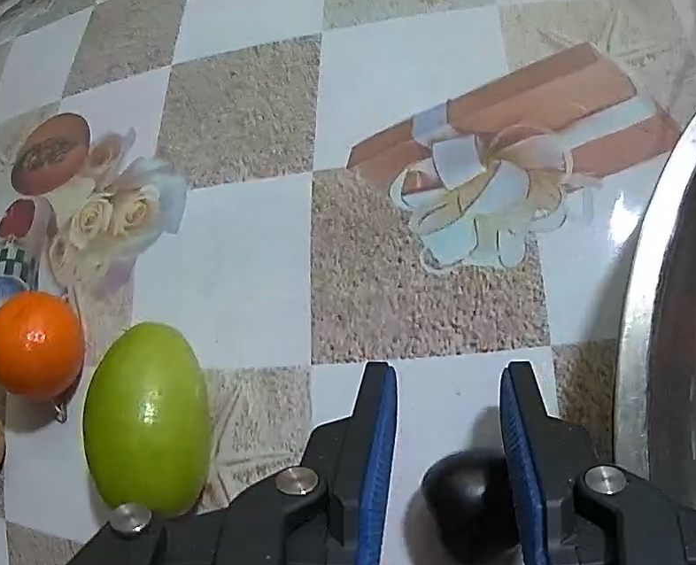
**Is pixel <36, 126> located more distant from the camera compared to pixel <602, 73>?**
yes

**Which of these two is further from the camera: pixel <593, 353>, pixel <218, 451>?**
pixel <218, 451>

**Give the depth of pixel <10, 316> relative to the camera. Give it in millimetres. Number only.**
152

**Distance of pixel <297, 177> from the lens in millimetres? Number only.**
171

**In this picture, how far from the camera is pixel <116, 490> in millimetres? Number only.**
125

